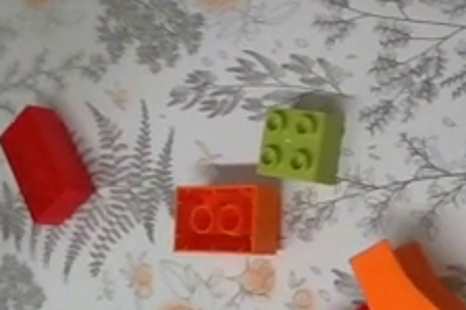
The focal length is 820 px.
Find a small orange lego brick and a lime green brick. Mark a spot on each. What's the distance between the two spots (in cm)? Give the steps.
Small orange lego brick: at (219, 217), depth ≈ 37.9 cm
Lime green brick: at (302, 140), depth ≈ 36.5 cm
Offset in the image plane ≈ 5.3 cm
Depth offset = 37.9 − 36.5 = 1.4 cm
Distance = √(offset in the image plane² + depth offset²) = √(5.3² + 1.4²) = 5.5 cm
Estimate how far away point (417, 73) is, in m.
0.362
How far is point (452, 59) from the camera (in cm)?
35.5
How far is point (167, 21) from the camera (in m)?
0.452
